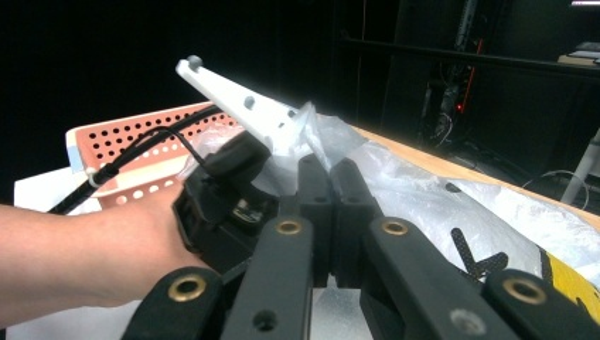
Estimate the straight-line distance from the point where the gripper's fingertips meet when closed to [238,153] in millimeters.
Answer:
56

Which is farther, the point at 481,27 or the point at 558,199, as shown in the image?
the point at 481,27

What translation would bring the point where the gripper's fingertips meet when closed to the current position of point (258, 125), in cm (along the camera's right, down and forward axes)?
(-2.9, -2.9, 4.2)

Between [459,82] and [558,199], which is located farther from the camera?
[459,82]

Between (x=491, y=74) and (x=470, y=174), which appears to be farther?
(x=491, y=74)

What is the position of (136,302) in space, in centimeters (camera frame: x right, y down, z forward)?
(-14.3, 11.7, 26.8)

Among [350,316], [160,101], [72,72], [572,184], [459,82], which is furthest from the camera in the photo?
[459,82]

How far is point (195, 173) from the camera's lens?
0.161m

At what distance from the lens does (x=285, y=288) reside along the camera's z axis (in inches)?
2.11

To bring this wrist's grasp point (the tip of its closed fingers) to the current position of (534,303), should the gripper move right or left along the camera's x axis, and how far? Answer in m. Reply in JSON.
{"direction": "right", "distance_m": 0.032}

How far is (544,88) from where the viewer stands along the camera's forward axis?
1.452m

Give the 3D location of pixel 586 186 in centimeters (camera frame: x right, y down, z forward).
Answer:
(121.1, 7.0, 128.9)

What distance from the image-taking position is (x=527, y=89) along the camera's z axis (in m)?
1.539

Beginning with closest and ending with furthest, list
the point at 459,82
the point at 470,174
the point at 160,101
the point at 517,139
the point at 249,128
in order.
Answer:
the point at 249,128 → the point at 470,174 → the point at 160,101 → the point at 517,139 → the point at 459,82

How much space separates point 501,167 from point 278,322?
6.664ft

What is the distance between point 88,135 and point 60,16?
54.5 cm

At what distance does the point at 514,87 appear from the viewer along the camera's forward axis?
160.8cm

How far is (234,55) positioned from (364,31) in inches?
28.27

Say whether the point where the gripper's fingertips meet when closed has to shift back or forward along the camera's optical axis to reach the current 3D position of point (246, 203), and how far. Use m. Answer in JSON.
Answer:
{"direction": "forward", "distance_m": 0.058}

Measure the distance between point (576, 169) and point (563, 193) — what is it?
4.74 inches

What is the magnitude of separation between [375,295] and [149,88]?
3.361 ft

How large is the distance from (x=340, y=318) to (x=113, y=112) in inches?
35.84

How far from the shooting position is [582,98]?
4.245 ft

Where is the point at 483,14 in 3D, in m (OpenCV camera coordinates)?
(0.980, -0.826, 1.628)

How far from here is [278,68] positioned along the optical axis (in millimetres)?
1252

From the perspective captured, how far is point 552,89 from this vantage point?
141.3 centimetres

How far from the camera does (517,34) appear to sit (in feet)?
5.096
